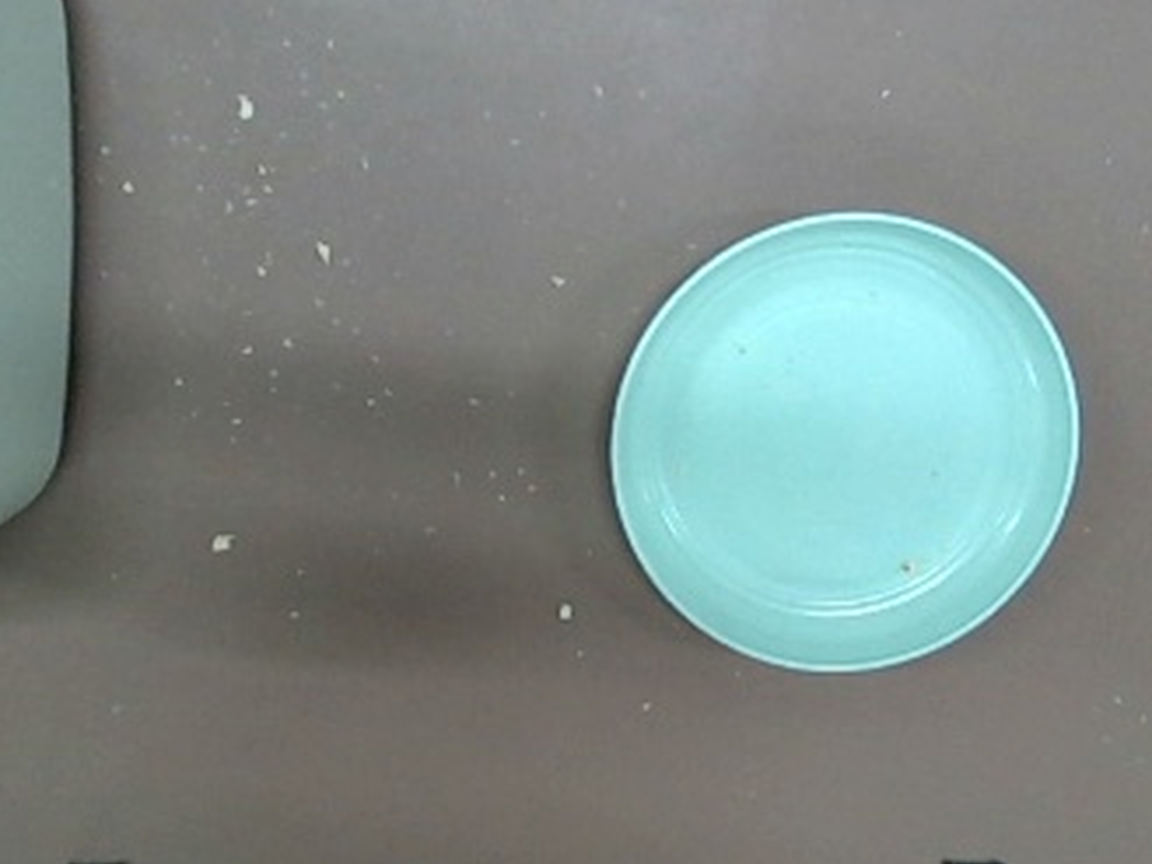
the mint-green plate seen at (845, 442) est. width: 0.20 meters
distance camera to the mint-green plate seen at (845, 442): 0.58 meters
